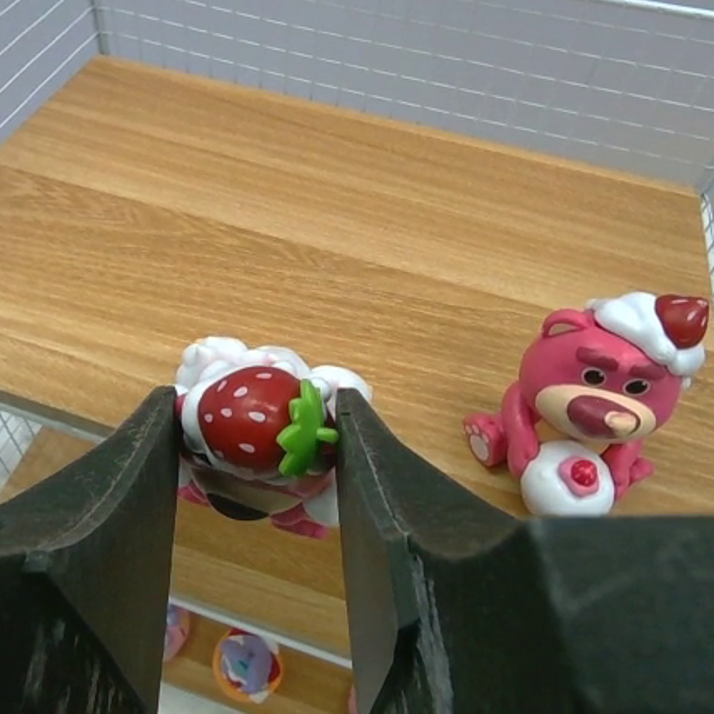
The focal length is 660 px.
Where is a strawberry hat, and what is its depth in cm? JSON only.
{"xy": [666, 326], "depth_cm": 14.7}
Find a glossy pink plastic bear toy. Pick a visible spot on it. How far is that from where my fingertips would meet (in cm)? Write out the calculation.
Where the fingertips would meet: pixel (259, 404), depth: about 14.9 cm
Glossy pink plastic bear toy: pixel (606, 371), depth: about 15.1 cm
Ahead = object depth - fingertip depth = 15.1 - 14.9 = 0.2 cm
Right of the fingertips: about 8.0 cm
Down from the fingertips: about -0.7 cm
Straight-line distance = sqrt(ahead^2 + right^2 + down^2) = sqrt(0.2^2 + 8.0^2 + (-0.7)^2) = 8.0 cm
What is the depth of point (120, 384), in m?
0.203
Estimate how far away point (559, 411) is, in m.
0.158
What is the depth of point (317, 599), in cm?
32.1
